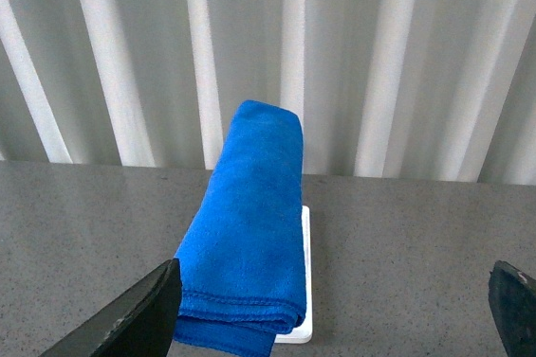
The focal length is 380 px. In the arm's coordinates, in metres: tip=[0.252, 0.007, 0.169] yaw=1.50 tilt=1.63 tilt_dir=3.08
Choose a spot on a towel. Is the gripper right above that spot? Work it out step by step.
Towel: at (249, 218)
Spot straight below the gripper: below the image
Error right in the image ≈ -0.047 m
Error up in the image ≈ 0.202 m
Image right, in the arm's axes = (cos(yaw), sin(yaw)) = (cos(1.50), sin(1.50)) = (0.071, 0.997)
Image up, in the arm's axes = (-sin(yaw), cos(yaw)) = (-0.997, 0.071)
Move = error right × image right + error up × image up = -0.047 × (0.071, 0.997) + 0.202 × (-0.997, 0.071) = (-0.205, -0.033) m
Goal = tip + move = (0.252, 0.007) + (-0.205, -0.033) = (0.047, -0.026) m
Distance to move = √((-0.205)² + (-0.033)²) = 0.208 m
Lined up (within 0.02 m)? 0.208 ≥ 0.02, so no
